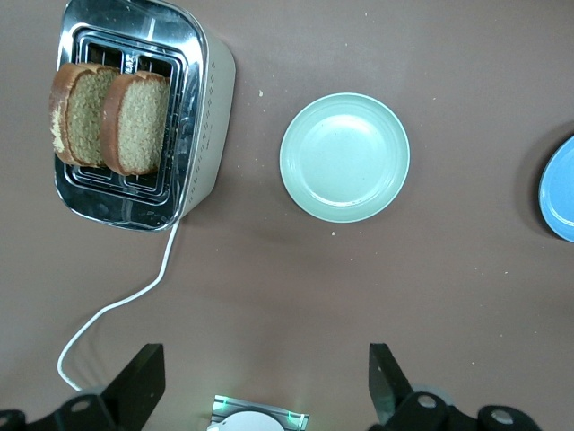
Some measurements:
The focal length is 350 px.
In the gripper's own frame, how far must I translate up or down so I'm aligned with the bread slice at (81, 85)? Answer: 6.9 inches up
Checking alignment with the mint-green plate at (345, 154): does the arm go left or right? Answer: right
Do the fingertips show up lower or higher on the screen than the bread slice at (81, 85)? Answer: lower
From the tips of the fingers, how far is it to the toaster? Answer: about 13.3 inches
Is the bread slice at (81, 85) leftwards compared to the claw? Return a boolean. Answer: true
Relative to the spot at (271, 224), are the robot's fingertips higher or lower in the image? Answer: lower
